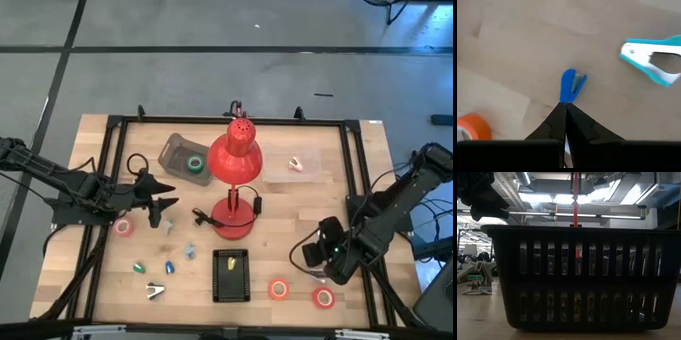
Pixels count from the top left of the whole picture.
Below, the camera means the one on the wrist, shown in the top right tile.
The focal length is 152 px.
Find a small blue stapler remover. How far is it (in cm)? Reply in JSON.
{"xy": [571, 85], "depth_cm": 16.4}
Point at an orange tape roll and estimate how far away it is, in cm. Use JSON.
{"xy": [465, 132], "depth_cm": 20.9}
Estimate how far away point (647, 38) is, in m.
0.154
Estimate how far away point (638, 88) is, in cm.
16.2
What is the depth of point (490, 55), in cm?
20.0
